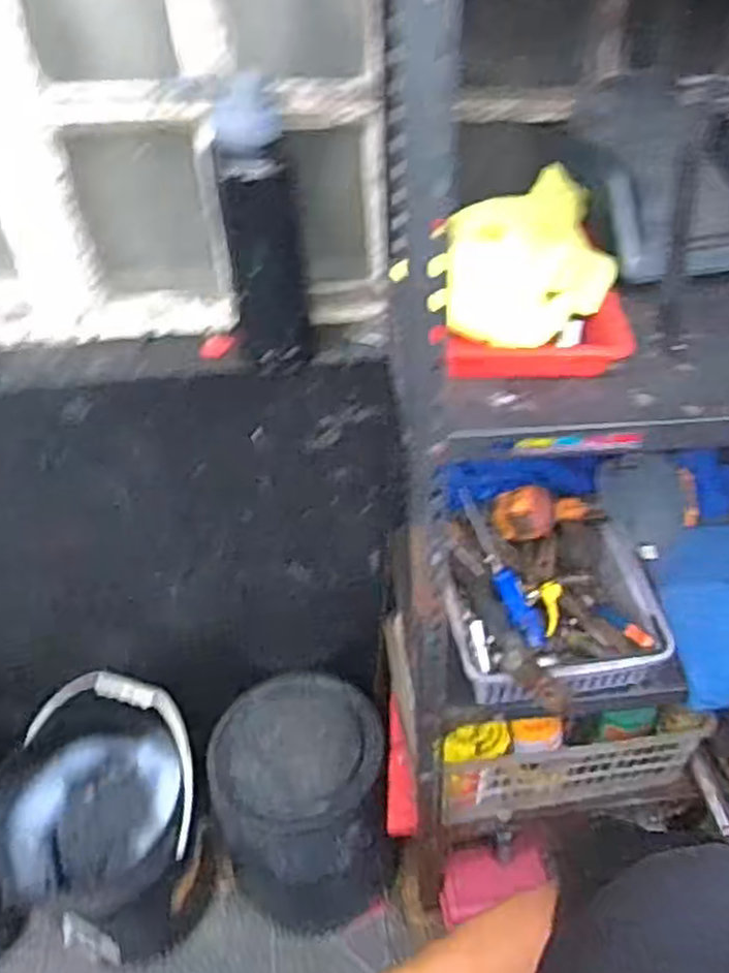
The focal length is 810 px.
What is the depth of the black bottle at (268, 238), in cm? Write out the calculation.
Opposite edges: (239, 74), (281, 371)
Actual span ≈ 29.8 cm
Span in pixels = √((281 − 239)² + (371 − 74)²) = 300 px
Distance = focal length × actual span / span in pixels = 810 × 29.8 / 300 = 80.5 cm
